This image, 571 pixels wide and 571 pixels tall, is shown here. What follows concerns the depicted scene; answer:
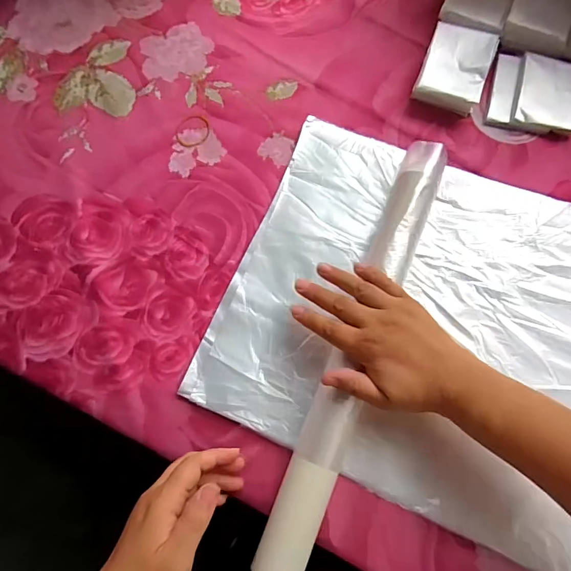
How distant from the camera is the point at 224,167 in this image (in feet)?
1.377

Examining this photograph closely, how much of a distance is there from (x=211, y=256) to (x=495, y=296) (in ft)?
0.895

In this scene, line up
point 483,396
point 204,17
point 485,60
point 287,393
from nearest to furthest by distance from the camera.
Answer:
point 483,396 < point 287,393 < point 485,60 < point 204,17

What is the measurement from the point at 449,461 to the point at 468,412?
0.077m

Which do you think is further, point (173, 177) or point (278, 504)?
point (173, 177)

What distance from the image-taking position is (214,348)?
1.212ft

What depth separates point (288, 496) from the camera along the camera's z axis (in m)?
0.313

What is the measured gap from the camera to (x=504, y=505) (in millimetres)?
326

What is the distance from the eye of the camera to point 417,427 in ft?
1.098

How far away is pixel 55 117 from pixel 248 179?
0.237 meters

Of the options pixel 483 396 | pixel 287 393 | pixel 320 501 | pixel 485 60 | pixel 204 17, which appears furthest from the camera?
pixel 204 17

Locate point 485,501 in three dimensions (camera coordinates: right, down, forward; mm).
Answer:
(166, 178, 327)

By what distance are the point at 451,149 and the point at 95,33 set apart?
430mm

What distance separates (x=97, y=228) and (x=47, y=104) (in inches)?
6.77

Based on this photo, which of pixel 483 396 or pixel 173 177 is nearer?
pixel 483 396

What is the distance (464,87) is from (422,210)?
0.149 meters

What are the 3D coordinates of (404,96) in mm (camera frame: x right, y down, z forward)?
(129, -203, 426)

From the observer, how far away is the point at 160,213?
1.351ft

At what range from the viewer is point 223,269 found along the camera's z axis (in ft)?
1.295

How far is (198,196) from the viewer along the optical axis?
41.3 cm

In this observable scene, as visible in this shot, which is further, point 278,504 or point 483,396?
point 278,504

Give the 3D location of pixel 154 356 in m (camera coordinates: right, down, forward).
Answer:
(-0.125, 0.068, 0.377)

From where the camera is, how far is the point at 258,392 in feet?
1.176
